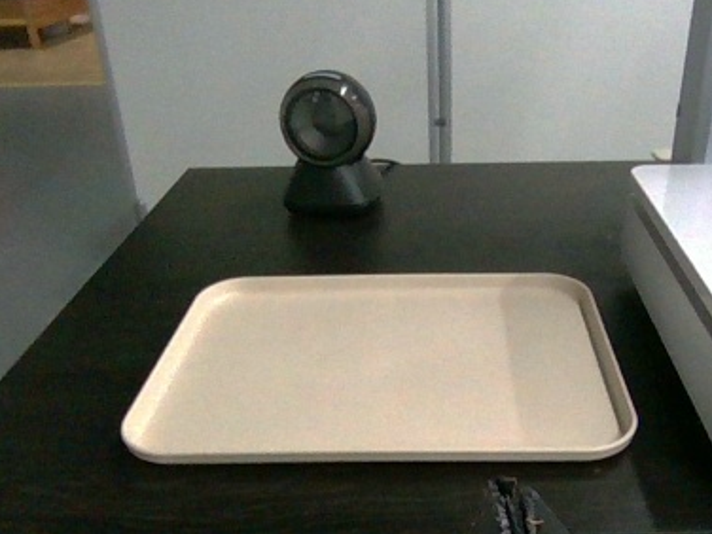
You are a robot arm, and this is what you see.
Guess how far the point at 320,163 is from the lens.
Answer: Depth: 76.7 cm.
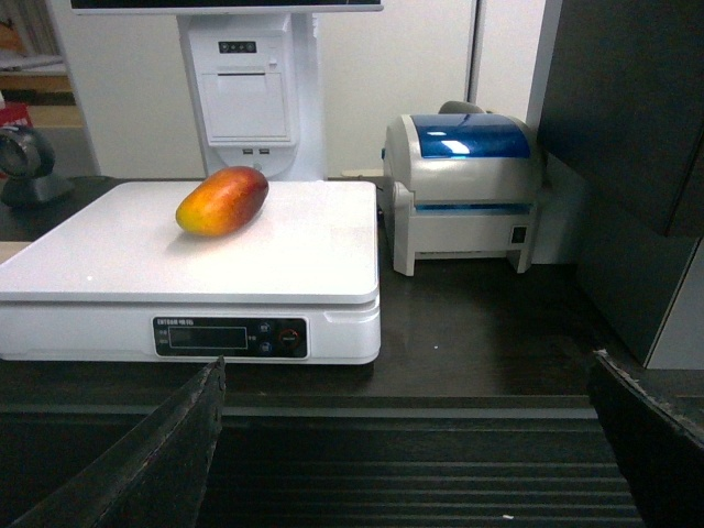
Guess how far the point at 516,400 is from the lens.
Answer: Depth: 39.5 cm.
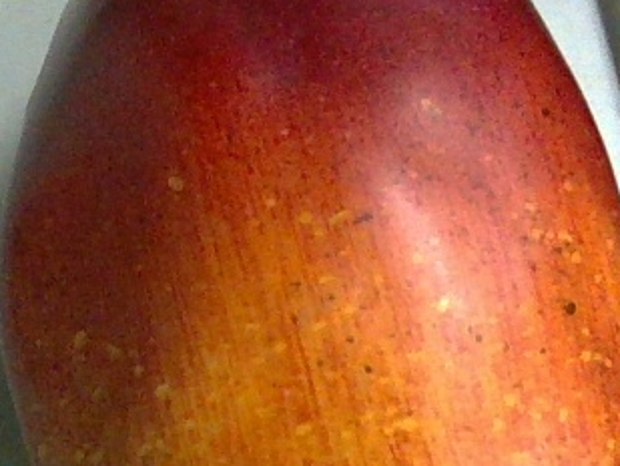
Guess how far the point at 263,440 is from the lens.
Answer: Depth: 5.8 cm.
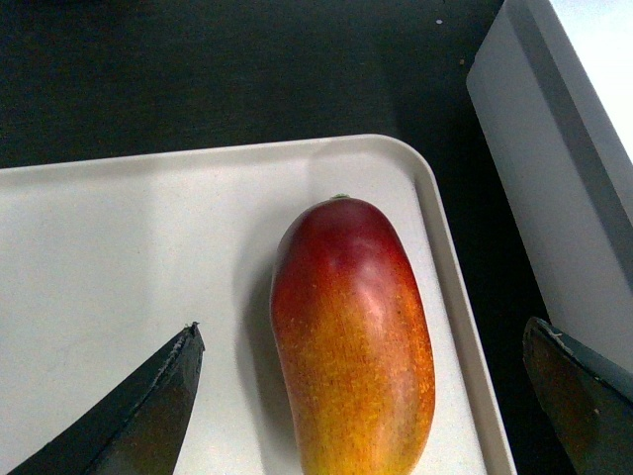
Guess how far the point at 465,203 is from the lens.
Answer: Depth: 22.0 cm.
